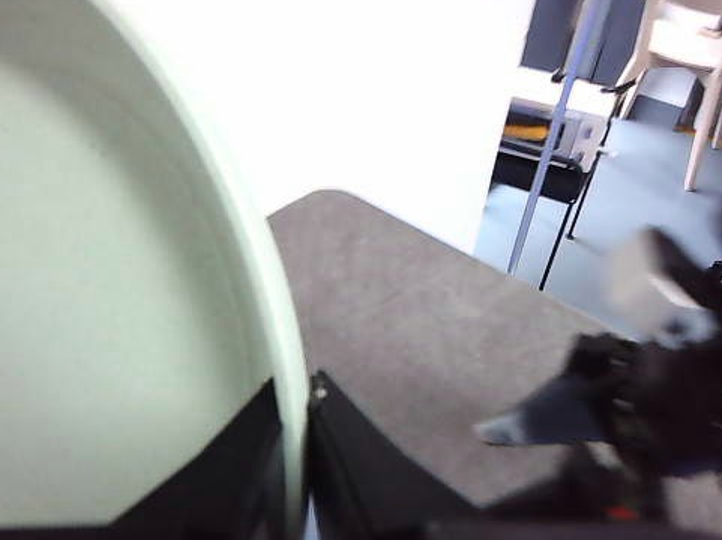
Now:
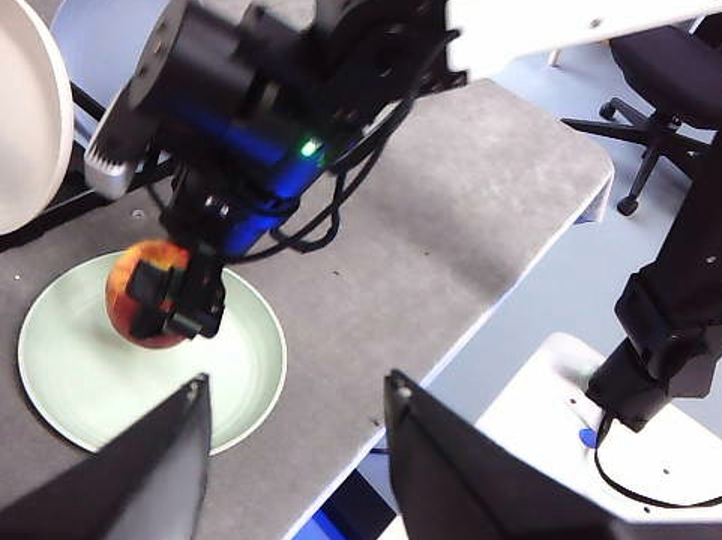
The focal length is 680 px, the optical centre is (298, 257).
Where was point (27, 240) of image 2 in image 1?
out of view
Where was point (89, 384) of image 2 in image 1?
out of view
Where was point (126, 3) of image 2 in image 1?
hidden
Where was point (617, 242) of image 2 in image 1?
out of view
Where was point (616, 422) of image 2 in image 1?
out of view
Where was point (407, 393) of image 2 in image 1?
on the gripper
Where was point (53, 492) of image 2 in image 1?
on the gripper
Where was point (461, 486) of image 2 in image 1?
on the gripper
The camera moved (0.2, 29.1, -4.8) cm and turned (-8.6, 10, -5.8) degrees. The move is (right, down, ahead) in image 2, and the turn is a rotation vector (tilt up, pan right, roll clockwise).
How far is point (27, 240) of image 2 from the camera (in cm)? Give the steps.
In image 1: out of view, so can't triangulate
Depth by eye ≈ 60.1 cm
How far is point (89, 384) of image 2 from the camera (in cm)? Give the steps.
In image 1: out of view, so can't triangulate
Depth by eye ≈ 51.1 cm
